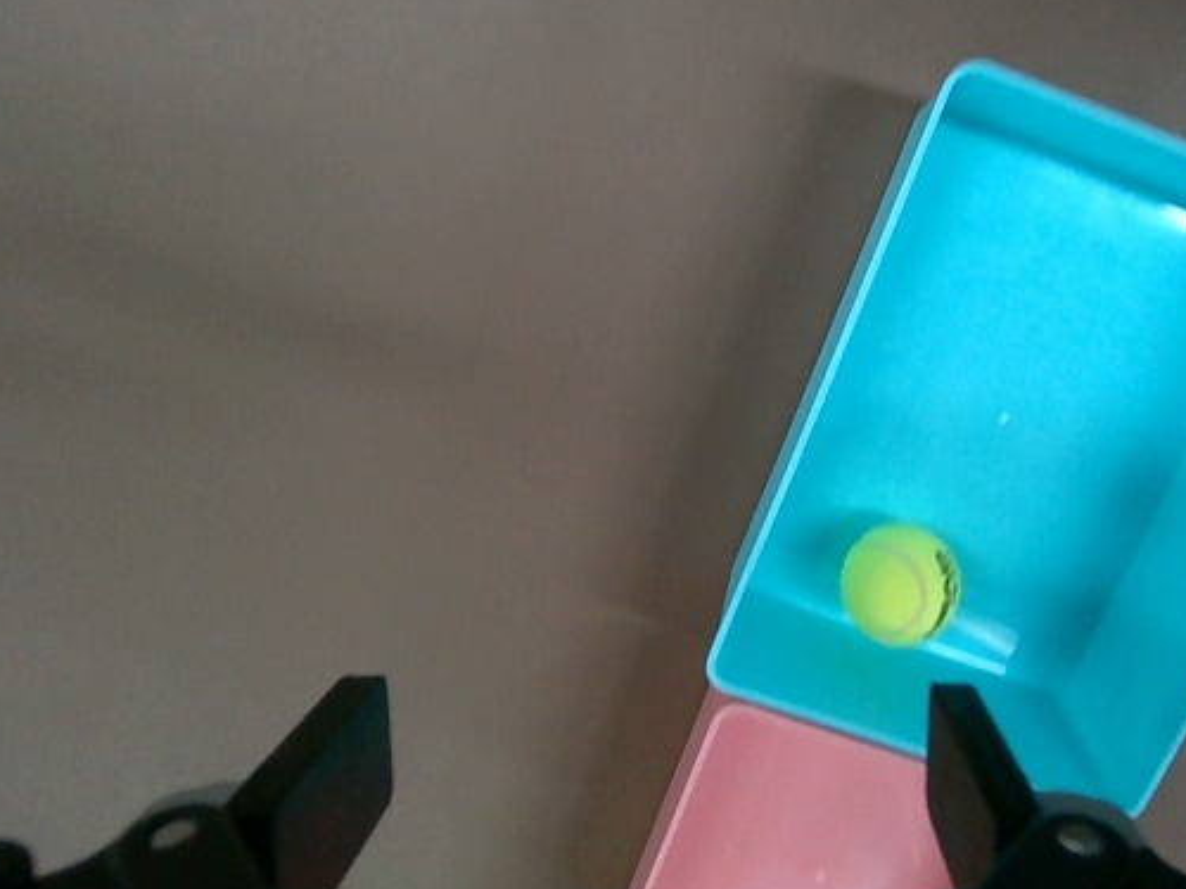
Would the blue bin near 1113,347 get closer to the centre if the camera's view shifted right?

yes

From which side should air be blown at the tennis ball to move it toward the photo's middle, right or left?

right

